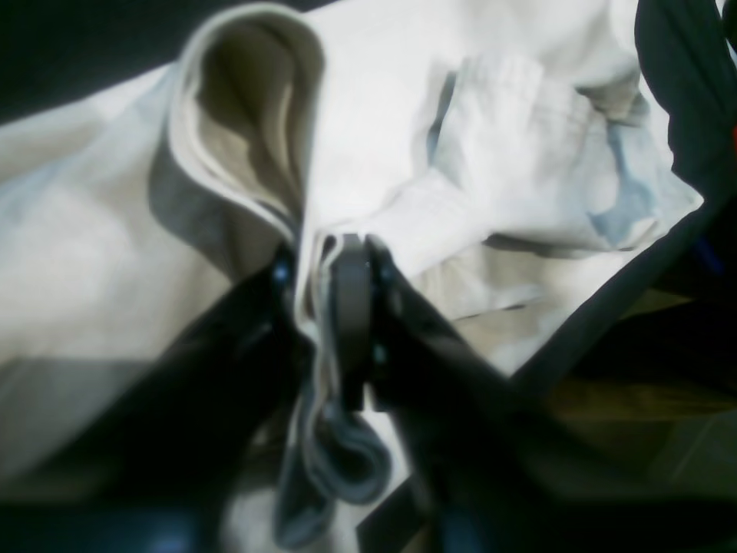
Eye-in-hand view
Please report the distance between the lens and the spot at pixel <464, 137>.
1: 47 millimetres
2: 183 millimetres
3: 24 millimetres
4: 93 millimetres
2: 183 millimetres
Is the spot at pixel <653, 50> more in the foreground than the spot at pixel <626, 54>?
1: No
2: Yes
1: No
From this vantage point, how far off is the spot at pixel <102, 35>?
1: 125 millimetres
2: 221 millimetres
1: 125 millimetres
500 millimetres — is the spot at pixel <619, 150> closer than that to the camera?
1: Yes
2: No
1: Yes
Give the depth of the spot at pixel <161, 35> relative to the camera.
1: 68 millimetres
2: 134 millimetres
2: 134 millimetres
Please verify whether the lens is less than 200 millimetres from the spot at pixel <224, 128>.
1: No
2: Yes
2: Yes
